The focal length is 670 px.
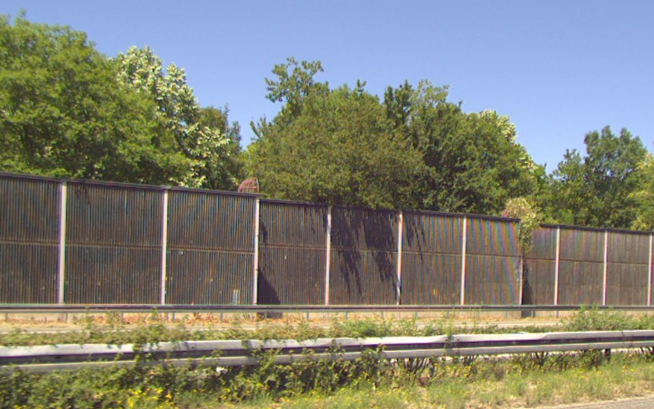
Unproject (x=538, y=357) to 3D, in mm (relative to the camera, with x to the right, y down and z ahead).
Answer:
(3421, 2380, 10519)

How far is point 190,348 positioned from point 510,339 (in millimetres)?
5227

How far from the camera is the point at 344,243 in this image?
32916 millimetres

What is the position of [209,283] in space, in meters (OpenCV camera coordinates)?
(-5.04, 3.27, 28.47)

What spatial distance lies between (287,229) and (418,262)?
7.46 meters

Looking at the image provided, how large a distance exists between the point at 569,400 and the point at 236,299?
70.5 ft

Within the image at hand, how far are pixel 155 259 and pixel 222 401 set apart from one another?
21129 millimetres

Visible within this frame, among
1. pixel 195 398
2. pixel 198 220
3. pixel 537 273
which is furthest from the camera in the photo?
pixel 537 273

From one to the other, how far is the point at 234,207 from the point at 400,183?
10926 mm

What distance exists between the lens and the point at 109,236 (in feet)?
88.4

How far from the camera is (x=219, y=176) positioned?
49141mm

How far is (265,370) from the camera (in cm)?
809

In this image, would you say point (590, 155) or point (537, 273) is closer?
point (537, 273)

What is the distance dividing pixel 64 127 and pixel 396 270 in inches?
661

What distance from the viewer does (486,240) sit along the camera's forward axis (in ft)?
120

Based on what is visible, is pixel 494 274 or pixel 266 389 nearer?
pixel 266 389

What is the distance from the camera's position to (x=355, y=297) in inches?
1295

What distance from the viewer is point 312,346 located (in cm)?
843

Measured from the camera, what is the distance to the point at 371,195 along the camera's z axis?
32963mm

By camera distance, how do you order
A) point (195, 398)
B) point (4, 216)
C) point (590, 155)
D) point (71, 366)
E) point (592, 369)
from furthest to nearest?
1. point (590, 155)
2. point (4, 216)
3. point (592, 369)
4. point (195, 398)
5. point (71, 366)

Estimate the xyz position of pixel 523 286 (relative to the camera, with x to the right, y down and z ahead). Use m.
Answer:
(11.81, 4.75, 39.58)

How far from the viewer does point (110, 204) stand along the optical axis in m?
27.1

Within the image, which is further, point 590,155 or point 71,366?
point 590,155
